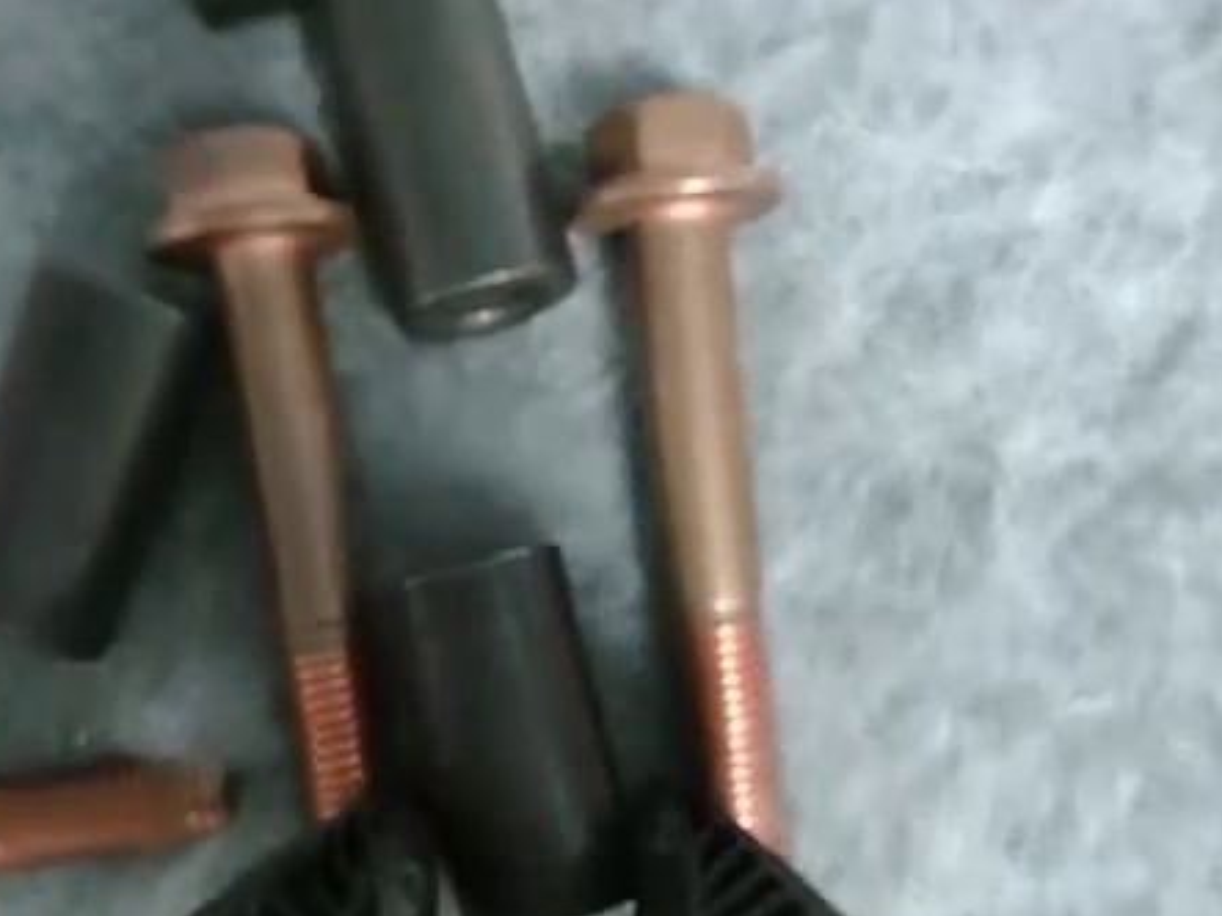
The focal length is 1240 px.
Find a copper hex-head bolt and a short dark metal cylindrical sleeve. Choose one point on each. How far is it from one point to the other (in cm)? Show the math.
Copper hex-head bolt: at (679, 183), depth ≈ 11.3 cm
Short dark metal cylindrical sleeve: at (484, 658), depth ≈ 11.3 cm
Offset across the image ≈ 4.6 cm
Depth offset = 11.3 - 11.3 = 0.0 cm
Total distance = sqrt(offset across the image^2 + depth offset^2) = sqrt(4.6^2 + 0.0^2) = 4.6 cm
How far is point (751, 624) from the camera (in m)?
0.120
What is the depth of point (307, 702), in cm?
12.0
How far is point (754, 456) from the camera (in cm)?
12.5
